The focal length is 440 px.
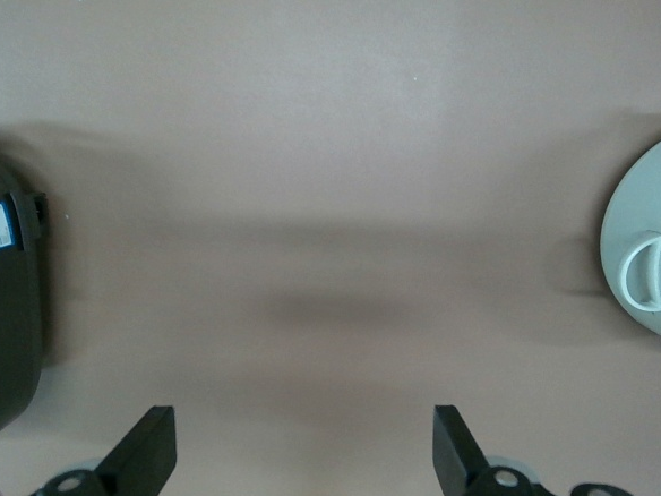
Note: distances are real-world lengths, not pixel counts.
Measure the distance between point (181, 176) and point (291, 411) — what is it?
33.0 centimetres

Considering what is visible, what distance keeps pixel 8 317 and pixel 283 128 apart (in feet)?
1.165

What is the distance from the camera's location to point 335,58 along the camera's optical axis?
0.475 metres

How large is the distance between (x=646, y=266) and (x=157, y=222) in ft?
1.700

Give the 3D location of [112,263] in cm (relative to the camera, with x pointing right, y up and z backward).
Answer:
(-27.0, -1.9, -54.3)

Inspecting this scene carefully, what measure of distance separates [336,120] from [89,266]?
13.91 inches

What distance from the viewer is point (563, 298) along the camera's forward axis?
1.711 feet

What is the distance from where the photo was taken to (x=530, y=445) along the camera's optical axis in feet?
1.862

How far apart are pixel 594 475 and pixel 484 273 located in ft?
1.052

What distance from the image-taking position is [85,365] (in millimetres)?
577

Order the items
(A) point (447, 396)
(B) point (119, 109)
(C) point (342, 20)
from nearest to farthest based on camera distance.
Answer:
(C) point (342, 20)
(B) point (119, 109)
(A) point (447, 396)

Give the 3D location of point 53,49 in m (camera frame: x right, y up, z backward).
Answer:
(-0.309, 0.222, -0.489)

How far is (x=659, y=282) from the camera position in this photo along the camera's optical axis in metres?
0.390

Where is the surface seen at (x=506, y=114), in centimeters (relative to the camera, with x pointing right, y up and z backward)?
(19.3, 14.6, -47.9)

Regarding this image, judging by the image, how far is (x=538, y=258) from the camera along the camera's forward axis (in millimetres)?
513

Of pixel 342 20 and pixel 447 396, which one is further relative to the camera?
pixel 447 396

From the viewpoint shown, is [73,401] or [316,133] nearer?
[316,133]

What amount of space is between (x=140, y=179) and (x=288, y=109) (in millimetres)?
193

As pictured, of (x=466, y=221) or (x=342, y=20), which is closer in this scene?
(x=342, y=20)

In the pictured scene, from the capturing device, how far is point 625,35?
1.490ft

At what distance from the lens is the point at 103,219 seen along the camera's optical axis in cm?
53.1

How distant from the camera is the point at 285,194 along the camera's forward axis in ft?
1.680

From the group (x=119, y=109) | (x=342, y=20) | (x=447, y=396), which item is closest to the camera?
(x=342, y=20)
